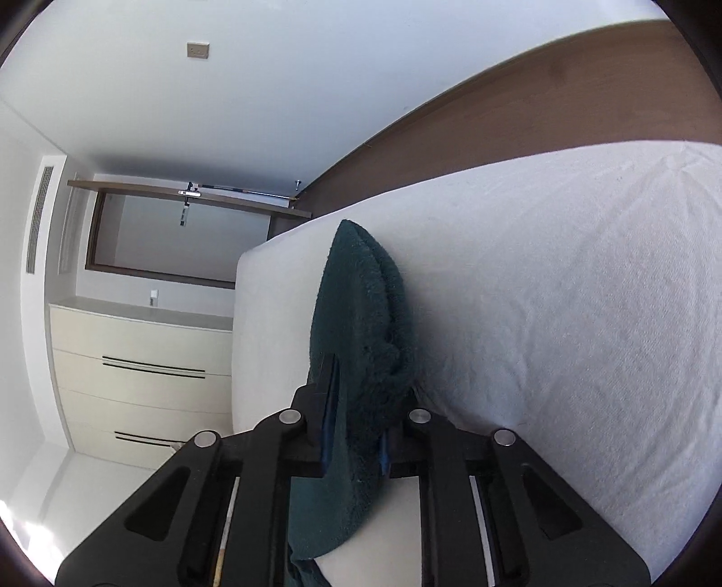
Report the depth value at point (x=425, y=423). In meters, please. 0.072 meters.
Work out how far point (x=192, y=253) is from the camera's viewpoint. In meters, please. 2.830 meters.
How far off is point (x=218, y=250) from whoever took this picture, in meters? 2.951 meters.
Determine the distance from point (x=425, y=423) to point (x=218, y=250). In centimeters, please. 330.9 centimeters.
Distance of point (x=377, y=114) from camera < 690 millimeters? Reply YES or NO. NO.
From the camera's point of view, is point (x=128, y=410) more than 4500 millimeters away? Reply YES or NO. NO.
